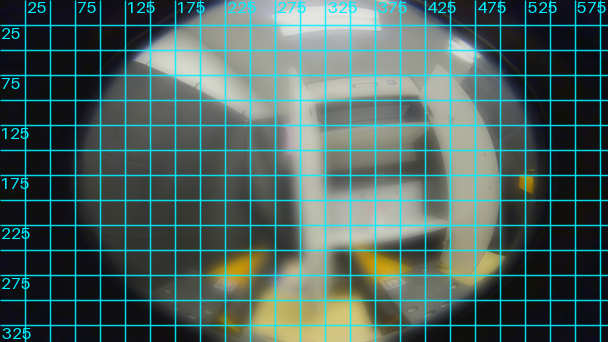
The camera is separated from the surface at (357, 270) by 9.8 centimetres.
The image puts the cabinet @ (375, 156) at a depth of 75.2 centimetres.
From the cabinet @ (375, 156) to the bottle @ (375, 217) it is 39.7 centimetres.
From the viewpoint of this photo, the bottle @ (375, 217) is 51.2 centimetres away.
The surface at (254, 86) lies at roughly 212.8 centimetres from the camera.
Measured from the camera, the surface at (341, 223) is 76.2 centimetres away.
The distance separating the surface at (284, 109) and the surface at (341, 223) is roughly 297.7 centimetres.
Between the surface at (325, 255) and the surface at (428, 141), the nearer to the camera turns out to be the surface at (325, 255).
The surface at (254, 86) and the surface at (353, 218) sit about 266.7 centimetres from each other.
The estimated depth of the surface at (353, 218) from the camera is 74.9 centimetres.
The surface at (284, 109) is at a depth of 299.9 centimetres.
